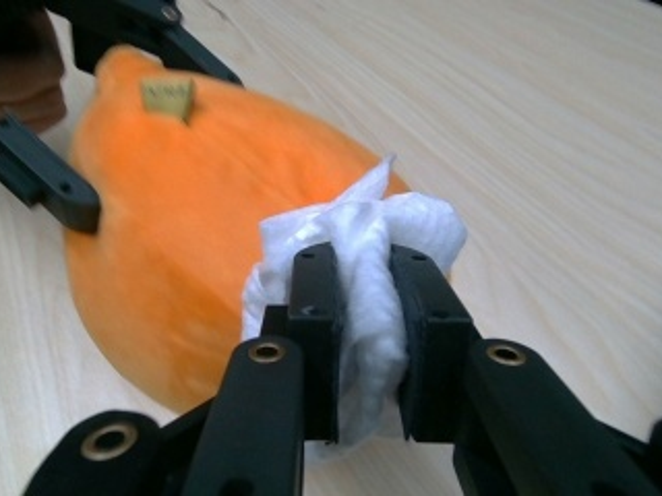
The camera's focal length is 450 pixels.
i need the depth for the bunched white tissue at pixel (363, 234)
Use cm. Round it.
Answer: Approx. 10 centimeters.
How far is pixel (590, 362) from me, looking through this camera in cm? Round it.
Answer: Approx. 20 centimeters.
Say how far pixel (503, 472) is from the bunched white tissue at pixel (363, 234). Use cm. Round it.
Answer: Approx. 5 centimeters.
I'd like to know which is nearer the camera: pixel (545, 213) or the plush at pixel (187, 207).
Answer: The plush at pixel (187, 207).
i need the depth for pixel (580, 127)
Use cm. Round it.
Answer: Approx. 30 centimeters.
